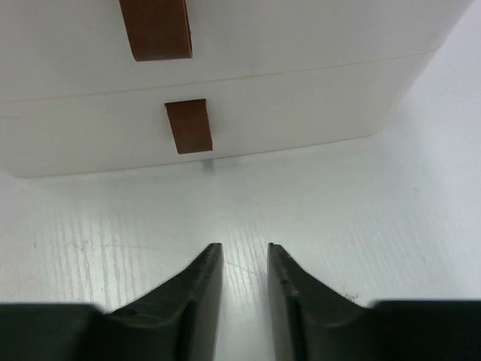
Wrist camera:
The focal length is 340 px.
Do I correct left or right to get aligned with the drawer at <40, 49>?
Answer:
Hmm, left.
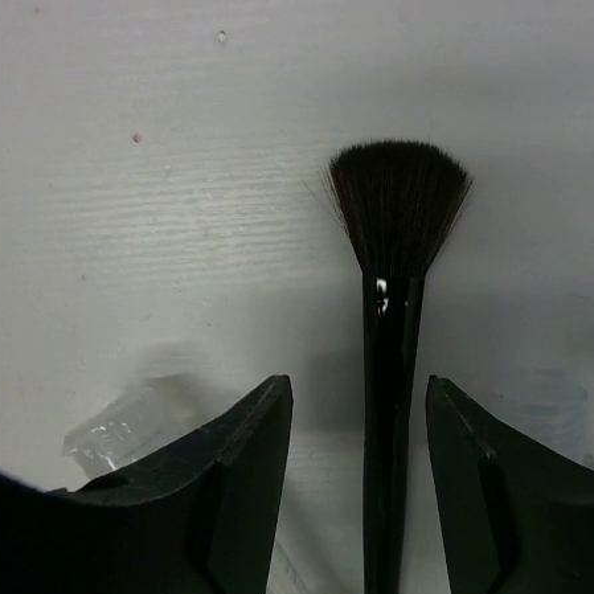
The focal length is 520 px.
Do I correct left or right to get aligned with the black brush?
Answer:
Hmm, right.
